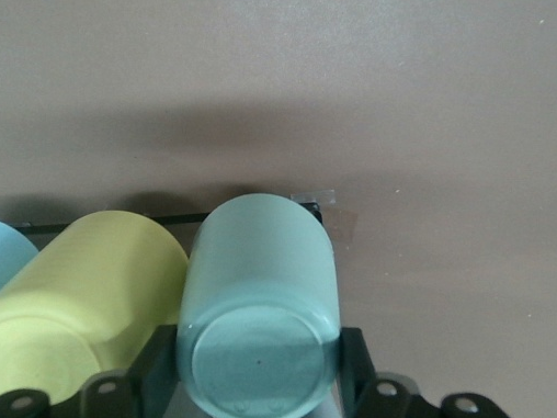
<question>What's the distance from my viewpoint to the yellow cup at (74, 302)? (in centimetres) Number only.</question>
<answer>14</answer>
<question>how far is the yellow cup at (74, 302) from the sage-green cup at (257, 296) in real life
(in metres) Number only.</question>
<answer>0.06</answer>
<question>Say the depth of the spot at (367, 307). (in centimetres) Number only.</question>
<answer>32</answer>
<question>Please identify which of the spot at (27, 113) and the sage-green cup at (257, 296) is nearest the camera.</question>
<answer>sage-green cup at (257, 296)</answer>
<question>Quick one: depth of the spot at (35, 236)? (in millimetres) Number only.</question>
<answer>296</answer>
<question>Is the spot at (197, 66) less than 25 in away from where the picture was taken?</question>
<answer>Yes</answer>
